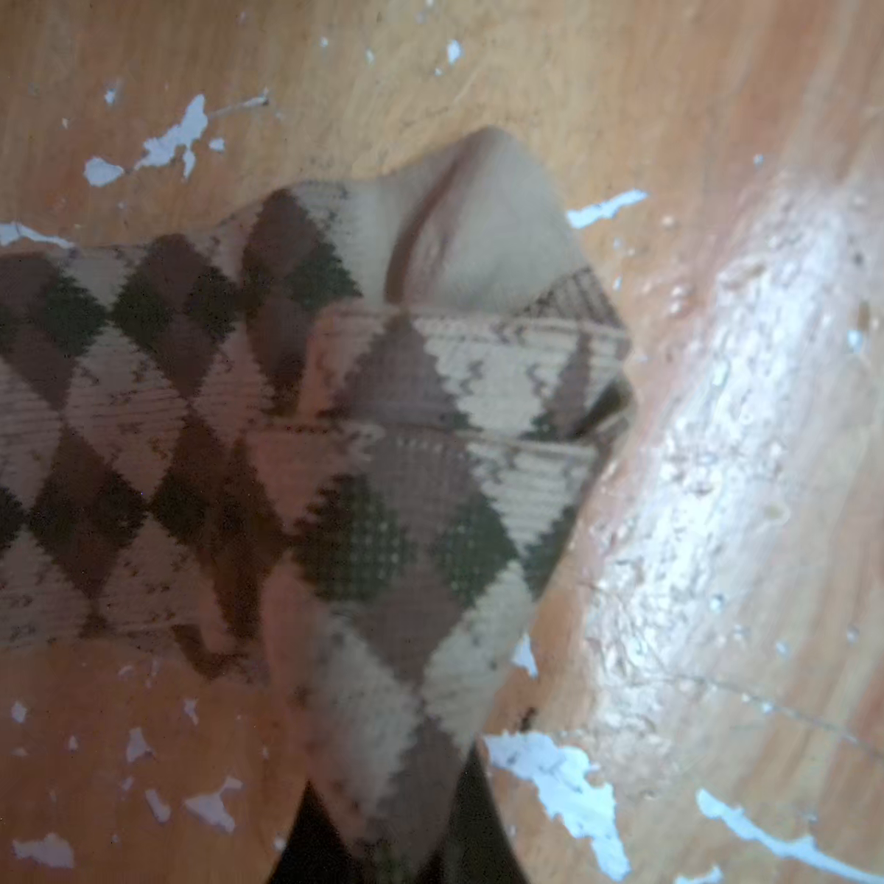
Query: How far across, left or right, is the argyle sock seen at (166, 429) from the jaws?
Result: Left: 0.048 metres
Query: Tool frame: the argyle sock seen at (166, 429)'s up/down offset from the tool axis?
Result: Up: 0.038 metres
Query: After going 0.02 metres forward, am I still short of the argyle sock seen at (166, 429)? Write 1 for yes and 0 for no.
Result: 1
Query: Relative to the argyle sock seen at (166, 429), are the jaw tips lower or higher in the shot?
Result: Lower
